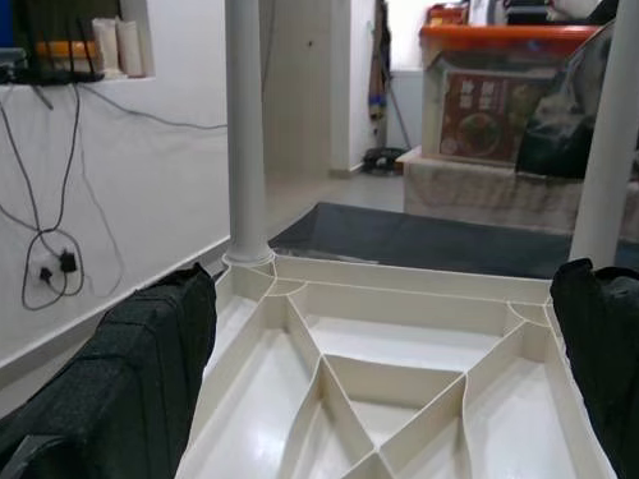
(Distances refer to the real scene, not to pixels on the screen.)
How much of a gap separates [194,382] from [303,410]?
239 mm

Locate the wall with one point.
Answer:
(73, 208)

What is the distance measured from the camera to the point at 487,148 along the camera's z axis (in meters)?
1.052

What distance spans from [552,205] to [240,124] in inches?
30.28

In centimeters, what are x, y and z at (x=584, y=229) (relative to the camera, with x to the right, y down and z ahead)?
(21.6, -0.8, 41.4)

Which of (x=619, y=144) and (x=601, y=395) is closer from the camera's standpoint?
(x=601, y=395)

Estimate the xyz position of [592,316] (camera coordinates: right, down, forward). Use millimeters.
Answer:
(47, 13, 88)

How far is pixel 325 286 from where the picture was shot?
456 mm

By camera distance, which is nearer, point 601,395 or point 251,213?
point 601,395

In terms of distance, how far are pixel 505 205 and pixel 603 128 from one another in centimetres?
67.3

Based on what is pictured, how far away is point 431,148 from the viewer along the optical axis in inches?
43.80

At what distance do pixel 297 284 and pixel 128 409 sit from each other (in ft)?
1.311

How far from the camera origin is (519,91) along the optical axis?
99.1 cm

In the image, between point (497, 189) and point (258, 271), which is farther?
point (497, 189)

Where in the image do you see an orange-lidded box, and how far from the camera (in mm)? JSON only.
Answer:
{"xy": [493, 88], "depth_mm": 1011}

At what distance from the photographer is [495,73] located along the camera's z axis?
3.286 ft

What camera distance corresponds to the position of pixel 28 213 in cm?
144.2

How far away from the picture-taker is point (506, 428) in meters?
0.335

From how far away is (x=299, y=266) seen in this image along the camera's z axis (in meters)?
0.497
